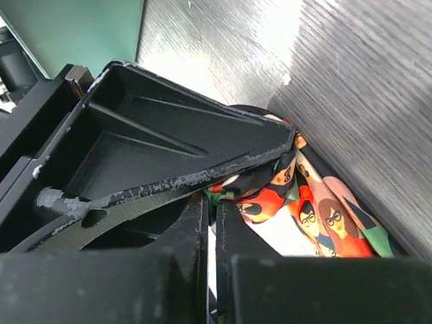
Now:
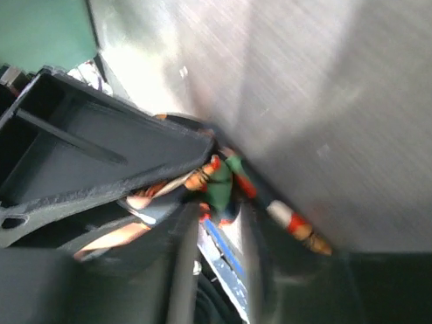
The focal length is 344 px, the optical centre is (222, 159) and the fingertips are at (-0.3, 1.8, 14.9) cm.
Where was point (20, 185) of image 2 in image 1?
[89, 183]
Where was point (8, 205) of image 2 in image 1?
[86, 200]
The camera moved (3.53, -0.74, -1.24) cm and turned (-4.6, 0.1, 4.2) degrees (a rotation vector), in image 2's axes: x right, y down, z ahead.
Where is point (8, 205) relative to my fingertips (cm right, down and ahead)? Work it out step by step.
In image 1: (86, 200)
Lens distortion: small
Corrected for the turn = (86, 200) rotated by (4.6, -0.1, -4.2) degrees = (89, 182)
Parallax in x = 89 − 8 = 81 px
Pixels from centre = 89 − 222 = -133 px
Depth = (focal length × move right − pixels from centre × move ahead) ÷ parallax = (344 × 3.53 − (-133) × (-1.24)) ÷ 81 = (1214.32 − 164.92) ÷ 81 = 1049.4 ÷ 81 = 13.0 cm
Right of the camera = (x − centre x) × depth ÷ focal length = (8 − 222) × 13.0 ÷ 344 = -8.1 cm
Down from the camera = (y − centre y) × depth ÷ focal length = (205 − 159) × 13.0 ÷ 344 = 1.7 cm
From the fingertips = (right, down, depth) − fingertips = (-8.1, 1.7, 13.0) − (-0.3, 1.8, 14.9) = (-7.8, -0.1, -1.9) cm
Between the fingers? no
